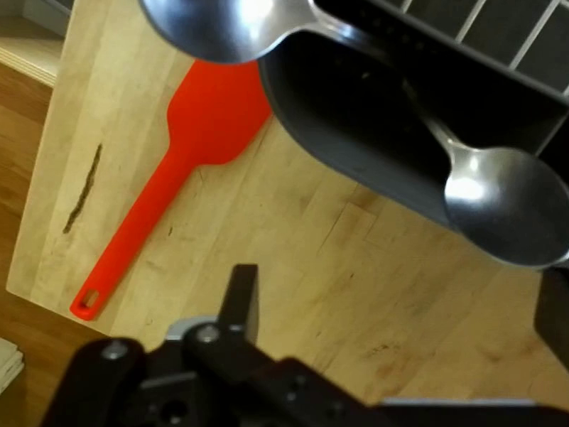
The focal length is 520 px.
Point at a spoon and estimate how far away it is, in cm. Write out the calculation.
Position in the image: (512, 210)
Endpoints: (454, 227), (500, 147)
Span in pixels = √((500 − 454)² + (227 − 147)²) = 92 px
Real span ≈ 3.0 cm
Depth = focal length × real span / span in pixels = 520 × 3.0 / 92 = 17.0 cm
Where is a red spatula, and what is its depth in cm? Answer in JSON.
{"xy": [219, 111], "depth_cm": 32.8}
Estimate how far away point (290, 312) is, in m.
0.399
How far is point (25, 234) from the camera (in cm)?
39.6
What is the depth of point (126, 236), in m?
0.379
